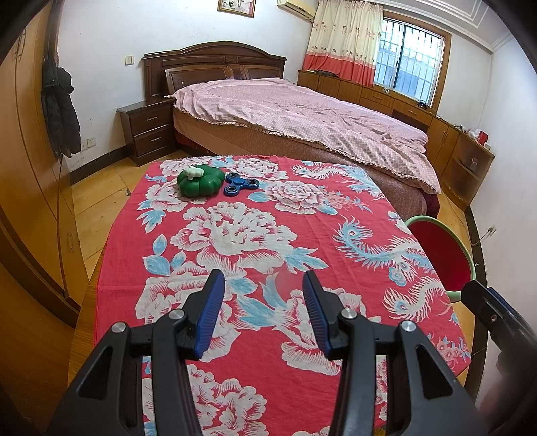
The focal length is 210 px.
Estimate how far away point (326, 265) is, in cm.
27.8
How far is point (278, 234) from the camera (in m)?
0.315
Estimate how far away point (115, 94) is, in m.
1.179
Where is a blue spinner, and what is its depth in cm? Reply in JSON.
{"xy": [241, 183], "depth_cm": 39.2}
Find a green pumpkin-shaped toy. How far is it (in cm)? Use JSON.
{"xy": [200, 182], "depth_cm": 35.7}
